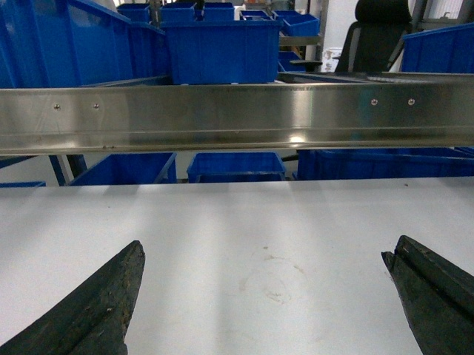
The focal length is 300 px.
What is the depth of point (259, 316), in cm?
31.0
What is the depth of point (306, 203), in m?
0.488
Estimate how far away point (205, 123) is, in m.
0.453
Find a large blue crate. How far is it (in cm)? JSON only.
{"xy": [117, 163], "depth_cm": 142.2}
